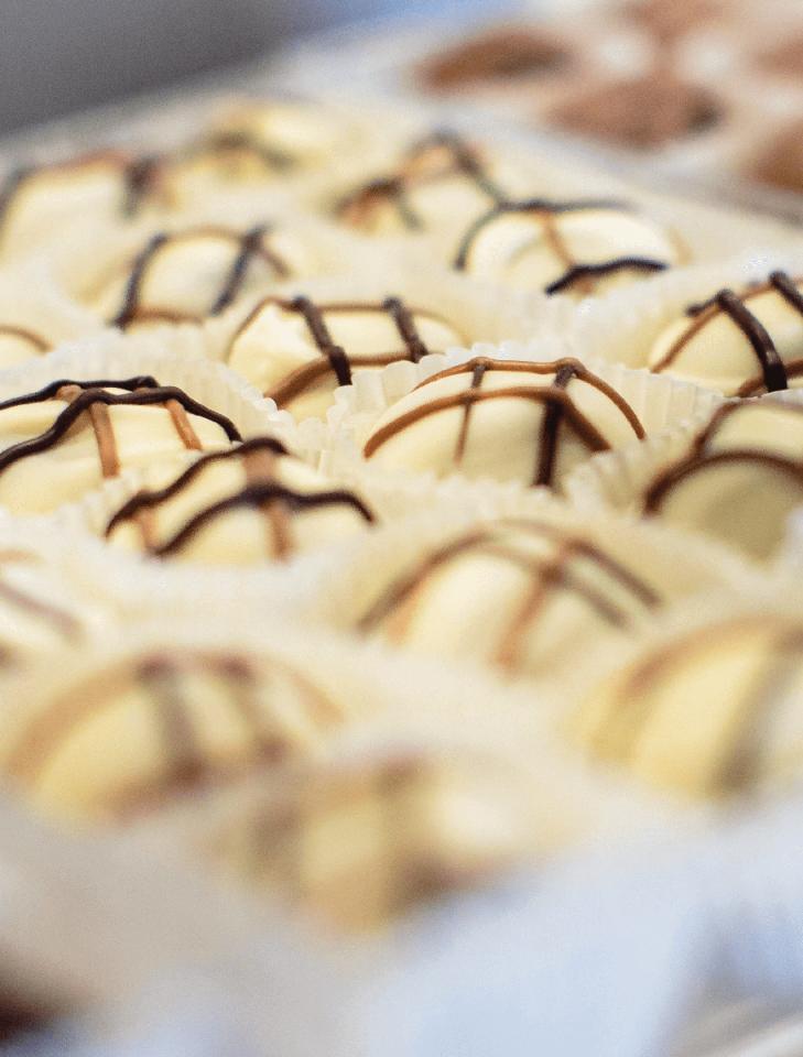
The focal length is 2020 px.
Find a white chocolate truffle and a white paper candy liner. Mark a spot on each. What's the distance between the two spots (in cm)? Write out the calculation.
White chocolate truffle: at (525, 595), depth ≈ 19.4 cm
White paper candy liner: at (407, 376), depth ≈ 25.2 cm
Difference in the image plane ≈ 2.8 cm
Depth difference = 25.2 - 19.4 = 5.8 cm
Distance = sqrt(difference in the image plane^2 + depth difference^2) = sqrt(2.8^2 + 5.8^2) = 6.4 cm
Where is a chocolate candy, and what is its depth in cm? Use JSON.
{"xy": [378, 832], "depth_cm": 16.5}
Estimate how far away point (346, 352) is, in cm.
25.6
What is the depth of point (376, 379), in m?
0.251
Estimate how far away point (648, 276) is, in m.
0.277
